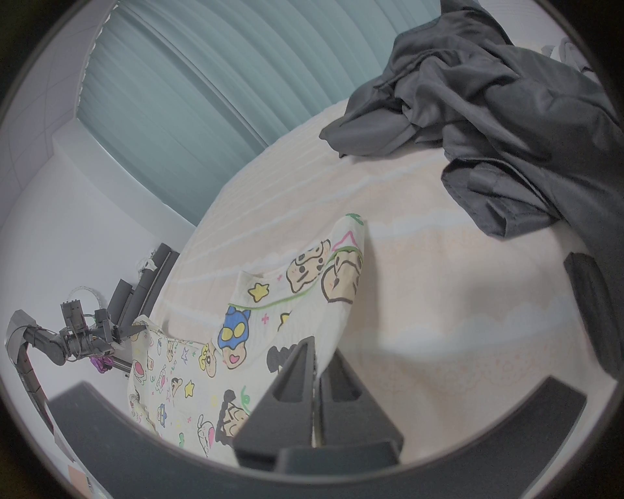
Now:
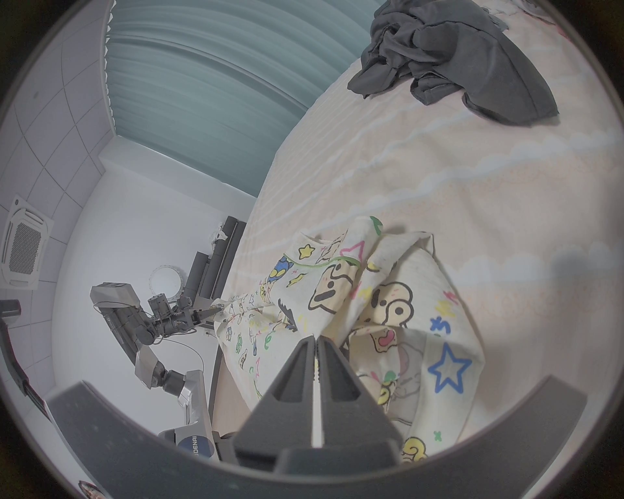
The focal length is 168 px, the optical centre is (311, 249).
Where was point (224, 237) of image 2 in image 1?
[153, 267]
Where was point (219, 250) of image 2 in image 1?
[145, 281]
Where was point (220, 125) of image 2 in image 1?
[173, 140]
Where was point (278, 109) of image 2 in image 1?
[236, 138]
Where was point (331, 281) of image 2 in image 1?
moved
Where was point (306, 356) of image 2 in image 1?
on the gripper
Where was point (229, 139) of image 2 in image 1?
[179, 157]
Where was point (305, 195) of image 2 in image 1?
[226, 306]
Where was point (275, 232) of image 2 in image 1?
[186, 334]
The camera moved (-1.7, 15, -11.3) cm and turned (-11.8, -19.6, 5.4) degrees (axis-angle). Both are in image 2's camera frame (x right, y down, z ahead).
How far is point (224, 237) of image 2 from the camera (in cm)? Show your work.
Match in image 1: (153, 267)
Lens distortion: too large to triangulate
Depth by eye ≈ 218.3 cm
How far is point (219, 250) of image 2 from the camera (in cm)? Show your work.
Match in image 1: (145, 281)
Lens distortion: too large to triangulate
Depth by eye ≈ 212.6 cm
